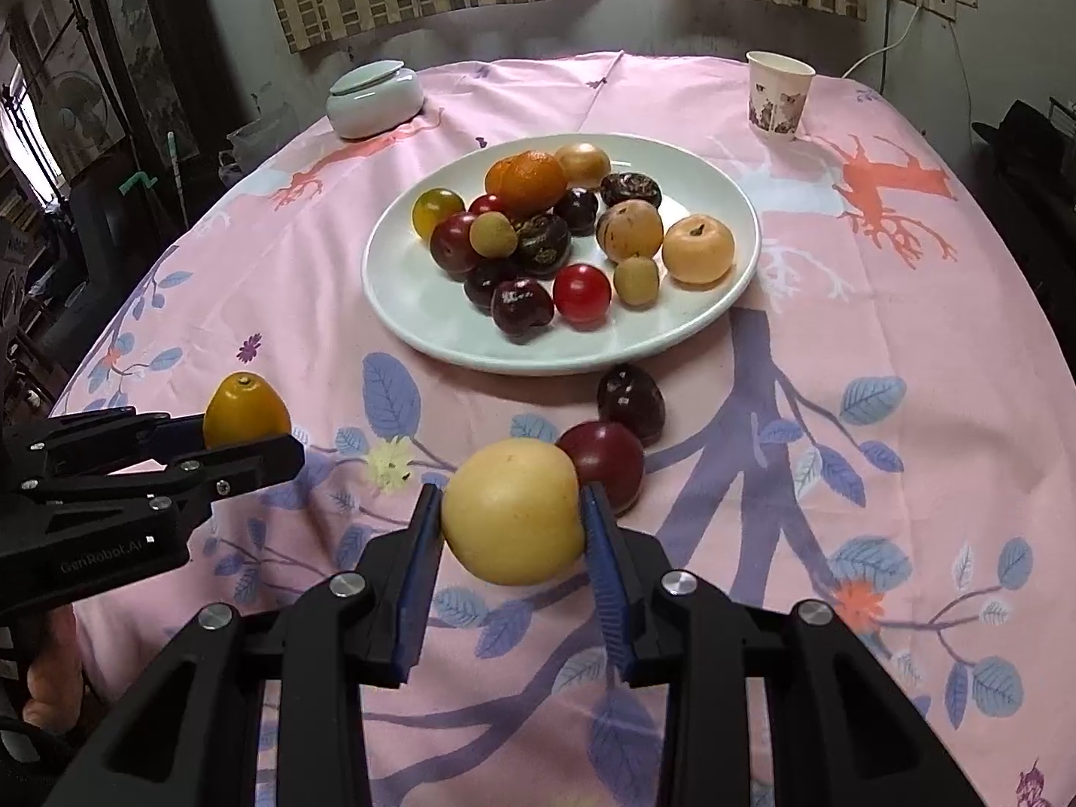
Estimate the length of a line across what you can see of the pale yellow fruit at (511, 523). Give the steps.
Real size ~ 3.8 cm
Edge pixels: (501, 441), (520, 585)
Apparent size = sqrt((520 - 501)**2 + (585 - 441)**2) = 145 px
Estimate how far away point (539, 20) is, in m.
0.92
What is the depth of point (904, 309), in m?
0.21
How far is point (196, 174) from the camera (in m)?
1.30
